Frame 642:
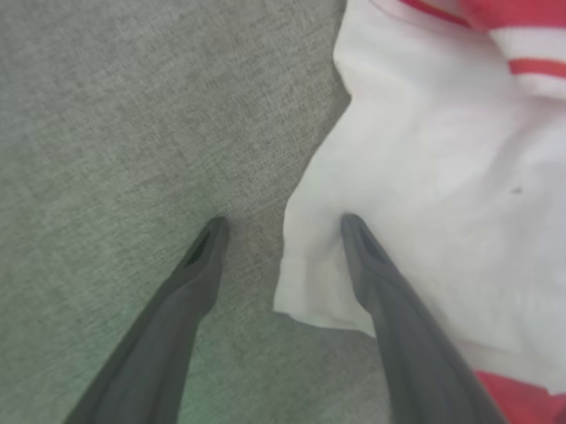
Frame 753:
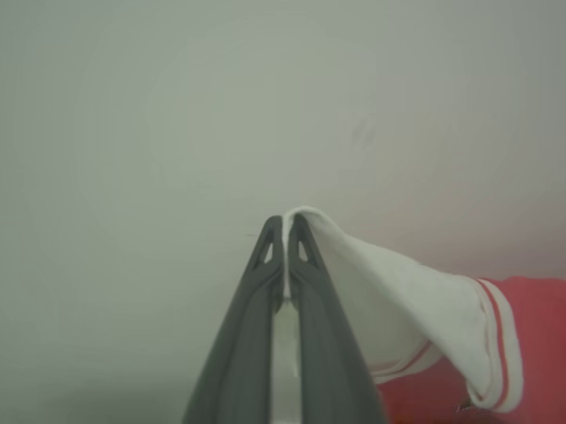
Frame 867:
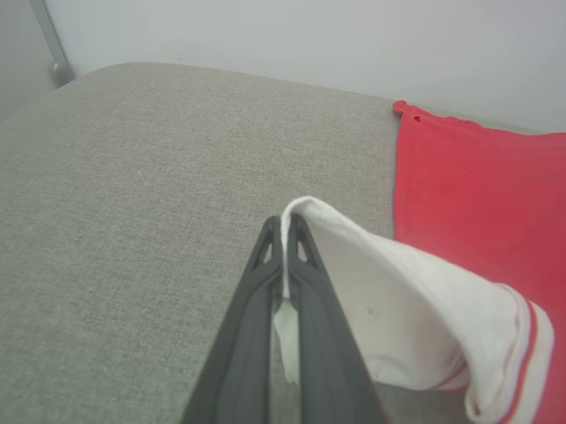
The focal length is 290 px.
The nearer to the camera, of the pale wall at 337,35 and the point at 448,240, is the point at 448,240.
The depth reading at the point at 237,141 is 27.1 centimeters.
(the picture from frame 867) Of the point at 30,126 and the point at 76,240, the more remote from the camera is the point at 30,126.
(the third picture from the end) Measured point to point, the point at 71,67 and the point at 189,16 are 3.6 centimeters apart.
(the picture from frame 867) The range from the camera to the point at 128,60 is 61.5 centimeters.
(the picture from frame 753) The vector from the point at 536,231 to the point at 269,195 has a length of 27.8 centimeters.
